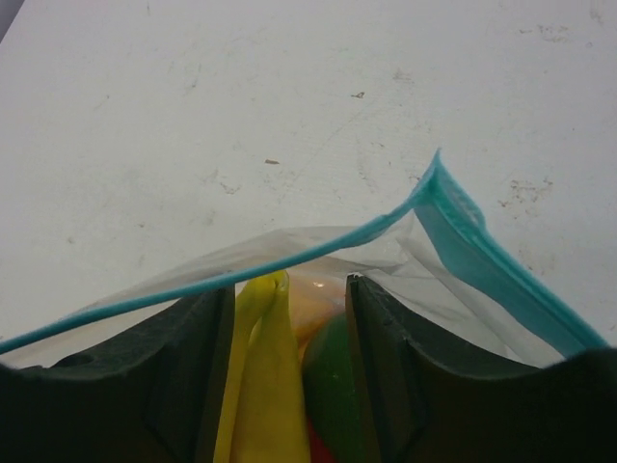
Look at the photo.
Point to a blue zipper. If it isn't there, say "null". 481,261
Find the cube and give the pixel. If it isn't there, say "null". null
Camera distance of the spot at pixel 430,107? In centimetres, please. 33.4 cm
how far away is the spot at pixel 31,215 from the camera in this shot
In centimetres, please. 38.7 cm
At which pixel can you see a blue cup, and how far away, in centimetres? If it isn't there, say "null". null
